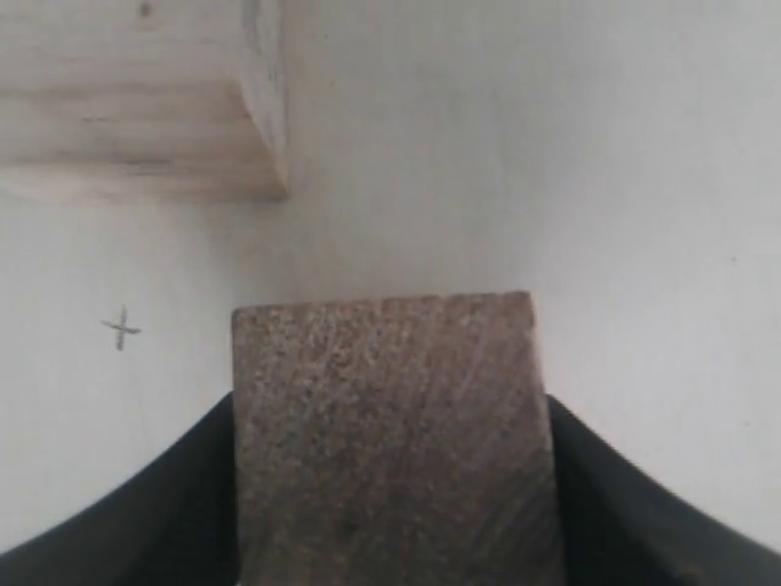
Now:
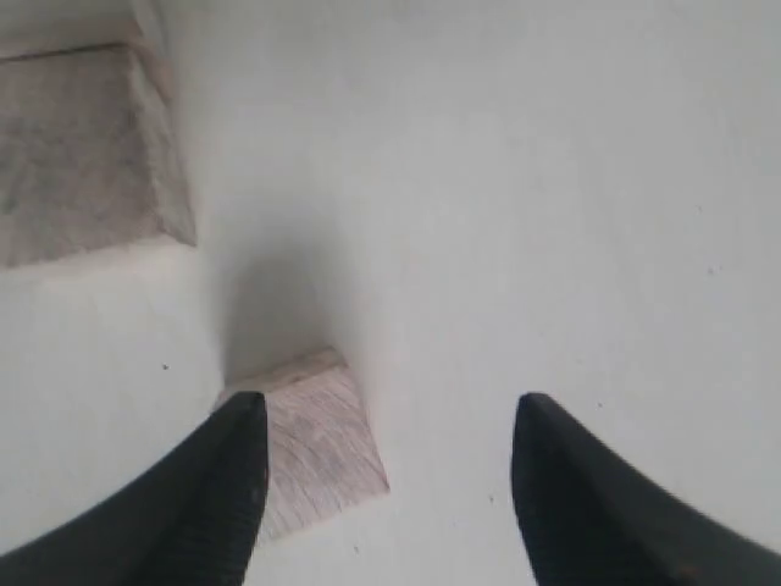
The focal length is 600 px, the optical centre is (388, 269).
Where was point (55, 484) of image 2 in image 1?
out of view
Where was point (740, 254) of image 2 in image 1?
out of view
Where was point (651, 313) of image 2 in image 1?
out of view
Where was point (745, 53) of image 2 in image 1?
out of view
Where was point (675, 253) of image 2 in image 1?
out of view
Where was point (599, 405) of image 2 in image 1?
out of view
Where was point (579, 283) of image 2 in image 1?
out of view
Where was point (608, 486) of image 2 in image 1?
on the gripper
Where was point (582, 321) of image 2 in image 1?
out of view
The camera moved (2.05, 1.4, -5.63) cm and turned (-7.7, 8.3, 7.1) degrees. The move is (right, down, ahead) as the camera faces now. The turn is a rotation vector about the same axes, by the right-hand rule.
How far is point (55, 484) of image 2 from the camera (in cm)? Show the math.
Match in image 1: out of view, so can't triangulate
Depth by eye ≈ 18.6 cm
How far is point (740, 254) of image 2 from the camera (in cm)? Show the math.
Match in image 1: out of view, so can't triangulate
Depth by eye ≈ 23.0 cm
